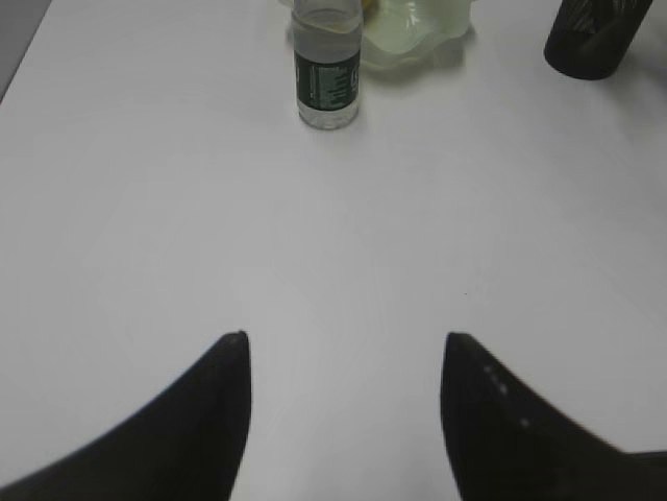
Can you tell how far the spot at pixel (595, 64) is from the camera? 524mm.
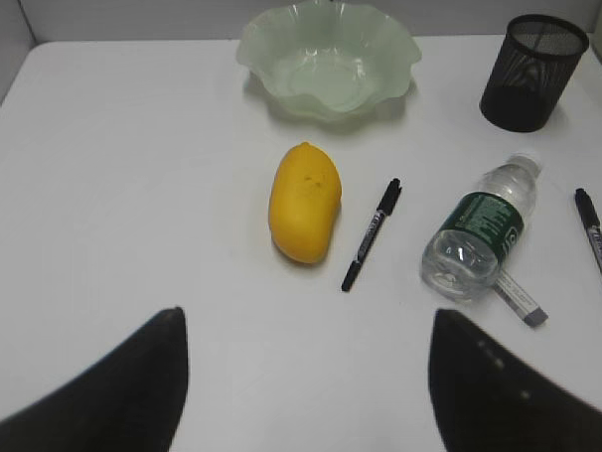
Can you tell how far the spot at pixel (579, 55) is from the camera? 488mm.
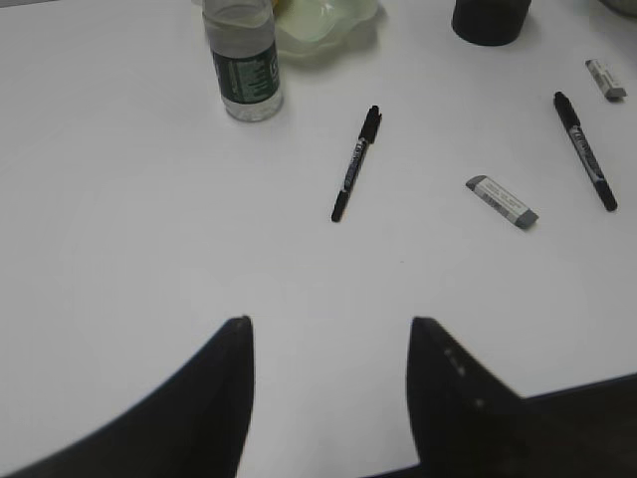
Can you tell how far the spot at pixel (501, 286) is from the camera? 381mm.
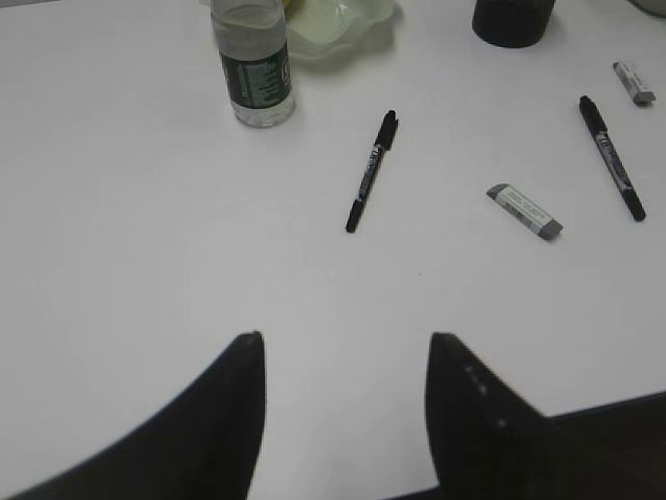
Can you tell how far the spot at pixel (17, 52) is from the camera? 556mm.
